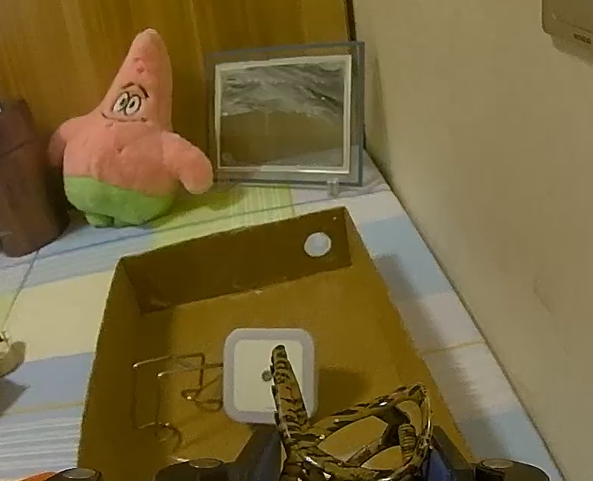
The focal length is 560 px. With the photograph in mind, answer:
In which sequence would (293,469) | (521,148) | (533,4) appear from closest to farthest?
(293,469) → (533,4) → (521,148)

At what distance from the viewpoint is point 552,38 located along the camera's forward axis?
254 mm

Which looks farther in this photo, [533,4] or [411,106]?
[411,106]

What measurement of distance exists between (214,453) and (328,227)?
240 millimetres

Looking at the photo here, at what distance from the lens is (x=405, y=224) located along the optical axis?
61.4cm

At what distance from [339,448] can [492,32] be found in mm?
289

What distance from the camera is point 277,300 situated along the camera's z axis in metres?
0.524

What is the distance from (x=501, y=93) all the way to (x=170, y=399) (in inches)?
13.00

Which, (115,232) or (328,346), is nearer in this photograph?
(328,346)

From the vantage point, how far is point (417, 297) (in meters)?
0.499

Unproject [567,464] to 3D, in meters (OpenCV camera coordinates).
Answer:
(0.168, 0.137, 0.305)

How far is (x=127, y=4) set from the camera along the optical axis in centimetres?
69.6

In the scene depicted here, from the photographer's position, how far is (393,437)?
0.405ft

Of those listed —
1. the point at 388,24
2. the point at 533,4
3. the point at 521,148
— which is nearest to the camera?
the point at 533,4

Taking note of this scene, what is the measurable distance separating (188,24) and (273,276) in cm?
39.3

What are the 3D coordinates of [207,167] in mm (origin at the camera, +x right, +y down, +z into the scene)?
(-109, -91, 693)

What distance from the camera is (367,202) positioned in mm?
670

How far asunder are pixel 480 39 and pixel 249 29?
45.6cm

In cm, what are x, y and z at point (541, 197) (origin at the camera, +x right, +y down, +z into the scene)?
(13.8, -2.7, 30.3)

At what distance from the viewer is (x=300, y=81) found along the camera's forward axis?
69.0cm

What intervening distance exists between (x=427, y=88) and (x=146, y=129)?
1.182 ft

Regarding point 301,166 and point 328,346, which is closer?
point 328,346

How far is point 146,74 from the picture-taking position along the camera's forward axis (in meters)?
0.688
